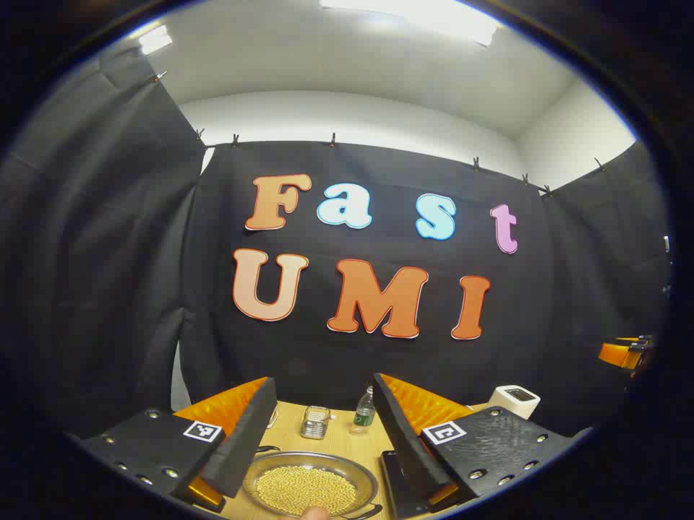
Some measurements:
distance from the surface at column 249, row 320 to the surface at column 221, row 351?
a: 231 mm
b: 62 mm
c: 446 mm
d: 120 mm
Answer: a
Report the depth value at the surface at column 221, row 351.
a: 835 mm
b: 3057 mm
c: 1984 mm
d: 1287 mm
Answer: a
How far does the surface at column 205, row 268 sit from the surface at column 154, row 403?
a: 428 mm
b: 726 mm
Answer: b
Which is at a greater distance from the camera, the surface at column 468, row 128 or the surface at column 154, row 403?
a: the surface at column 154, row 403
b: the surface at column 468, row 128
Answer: b
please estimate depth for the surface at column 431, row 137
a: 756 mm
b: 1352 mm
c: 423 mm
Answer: b
